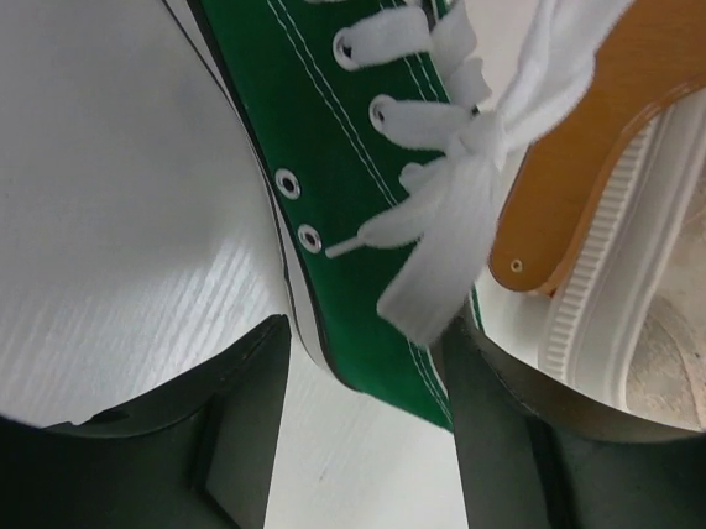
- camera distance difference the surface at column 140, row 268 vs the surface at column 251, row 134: 0.9 in
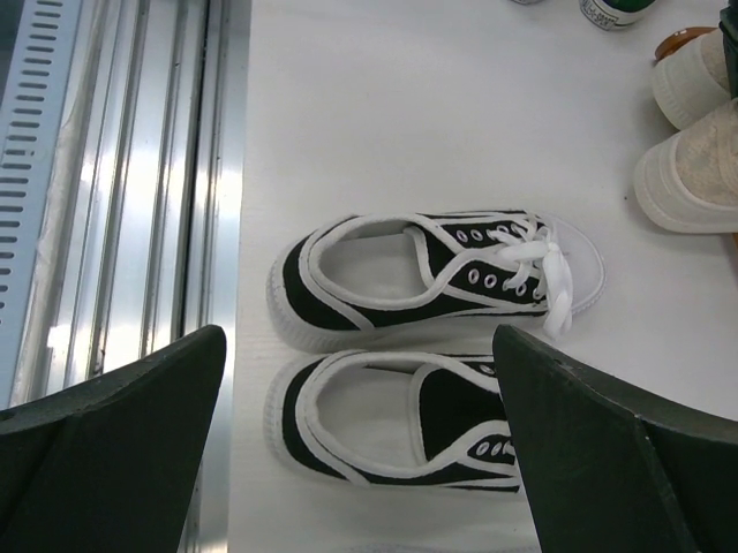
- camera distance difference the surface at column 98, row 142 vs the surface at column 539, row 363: 8.4 in
